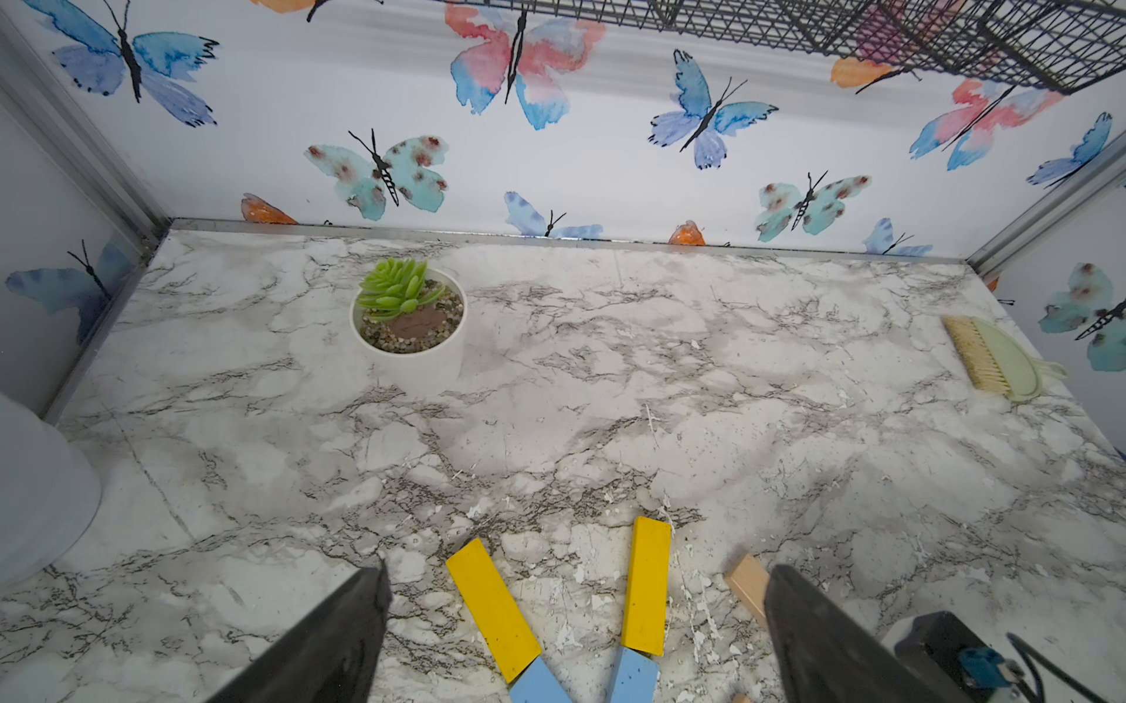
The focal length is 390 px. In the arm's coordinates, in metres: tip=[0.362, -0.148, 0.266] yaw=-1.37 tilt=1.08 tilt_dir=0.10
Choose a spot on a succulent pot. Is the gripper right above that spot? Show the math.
Succulent pot: at (424, 372)
Spot straight below the gripper: (511, 625)
Gap right in the image ≈ -0.090 m
Gap up in the image ≈ 0.169 m
Image right, in the arm's axes = (cos(yaw), sin(yaw)) = (cos(-1.37), sin(-1.37)) = (0.199, -0.980)
Image up, in the arm's axes = (-sin(yaw), cos(yaw)) = (0.980, 0.199)
Move = gap right · image right + gap up · image up = -0.090 · (0.199, -0.980) + 0.169 · (0.980, 0.199) = (0.148, 0.122) m
Goal = tip + move = (0.362, -0.148) + (0.148, 0.122) = (0.510, -0.026) m
Length of the move = √(0.148² + 0.122²) = 0.192 m
Lined up (within 0.02 m)? 0.192 ≥ 0.02, so no
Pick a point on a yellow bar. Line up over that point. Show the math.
Yellow bar: at (514, 645)
Spot straight below the gripper: (511, 625)
Gap right in the image ≈ 0.003 m
Gap up in the image ≈ -0.011 m
Image right, in the arm's axes = (cos(yaw), sin(yaw)) = (cos(-1.37), sin(-1.37)) = (0.199, -0.980)
Image up, in the arm's axes = (-sin(yaw), cos(yaw)) = (0.980, 0.199)
Move = gap right · image right + gap up · image up = 0.003 · (0.199, -0.980) + (-0.011) · (0.980, 0.199) = (-0.010, -0.005) m
Goal = tip + move = (0.362, -0.148) + (-0.010, -0.005) = (0.352, -0.153) m
Length of the move = √((-0.010)² + (-0.005)²) = 0.011 m
Lined up already (within 0.02 m)? 0.011 < 0.02, so yes
